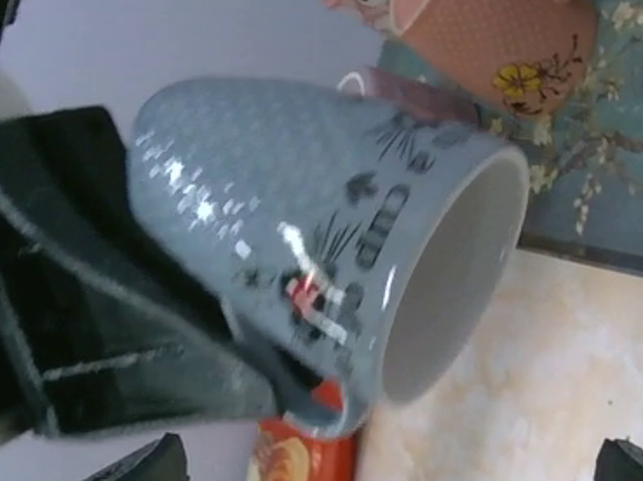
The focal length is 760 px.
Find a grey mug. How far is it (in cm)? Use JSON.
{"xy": [337, 206], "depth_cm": 16.3}
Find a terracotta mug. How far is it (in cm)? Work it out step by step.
Pixel: (490, 16)
Endpoints: (389, 22), (596, 22)
Span in pixels = 596 - 389 = 207 px
Physical span ≈ 12.1 cm
Distance from the camera = focal length * physical span / span in pixels = 760 * 12.1 / 207 = 44.4 cm
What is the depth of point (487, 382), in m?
0.474
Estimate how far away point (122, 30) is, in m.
0.606
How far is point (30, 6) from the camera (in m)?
0.572
